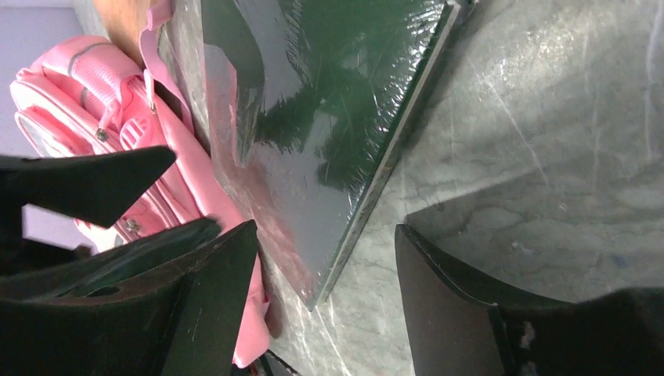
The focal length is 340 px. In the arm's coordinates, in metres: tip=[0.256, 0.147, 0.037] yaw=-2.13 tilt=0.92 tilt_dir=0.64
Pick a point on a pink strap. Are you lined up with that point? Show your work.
Pink strap: pixel (150, 59)
Where the gripper would land if lowered vertically: (351, 215)
Offset right in the image ≈ -0.247 m
Offset up in the image ≈ 0.031 m
Image right, in the arm's axes = (cos(yaw), sin(yaw)) = (cos(-2.13), sin(-2.13)) = (-0.531, -0.848)
Image up, in the arm's axes = (-sin(yaw), cos(yaw)) = (0.848, -0.531)
Move = offset right * image right + offset up * image up = -0.247 * (-0.531, -0.848) + 0.031 * (0.848, -0.531) = (0.157, 0.193) m
Target = tip + move = (0.256, 0.147) + (0.157, 0.193) = (0.413, 0.340) m
Distance to move = sqrt(0.157^2 + 0.193^2) = 0.249 m
Lined up (within 0.02 m)? 0.249 >= 0.02, so no
